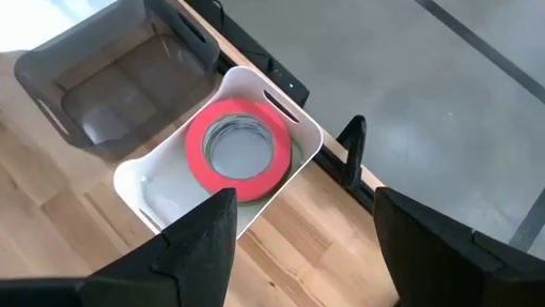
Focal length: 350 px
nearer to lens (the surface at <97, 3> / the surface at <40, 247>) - The surface at <40, 247>
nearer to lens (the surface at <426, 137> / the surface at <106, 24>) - The surface at <106, 24>
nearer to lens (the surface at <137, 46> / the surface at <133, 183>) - The surface at <133, 183>
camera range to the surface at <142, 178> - 40.9 cm
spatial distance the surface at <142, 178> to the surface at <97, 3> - 28.1 cm
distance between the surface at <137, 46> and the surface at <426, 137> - 128.7 cm
